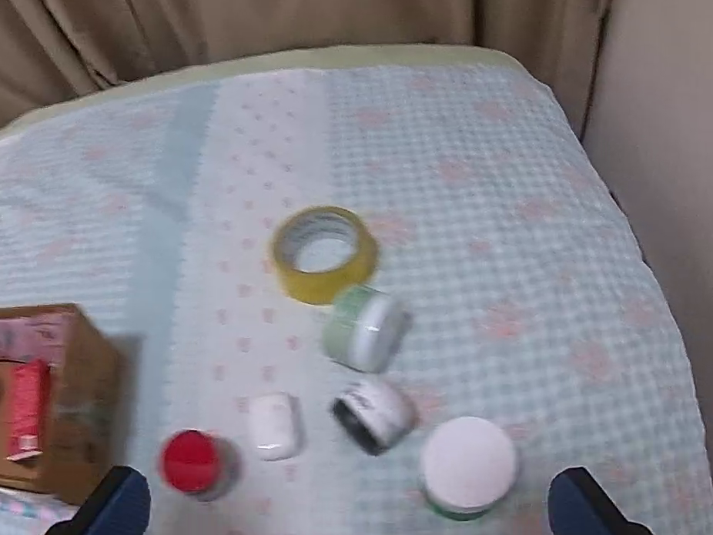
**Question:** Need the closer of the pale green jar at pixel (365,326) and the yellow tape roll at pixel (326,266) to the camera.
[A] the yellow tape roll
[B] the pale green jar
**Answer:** B

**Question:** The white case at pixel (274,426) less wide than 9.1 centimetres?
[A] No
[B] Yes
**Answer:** B

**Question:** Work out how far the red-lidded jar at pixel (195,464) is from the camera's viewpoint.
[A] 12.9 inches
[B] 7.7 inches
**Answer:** A

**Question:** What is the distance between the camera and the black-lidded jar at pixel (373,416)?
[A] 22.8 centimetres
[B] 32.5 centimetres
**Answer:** B

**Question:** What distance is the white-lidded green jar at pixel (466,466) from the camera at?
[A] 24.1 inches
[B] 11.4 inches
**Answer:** B

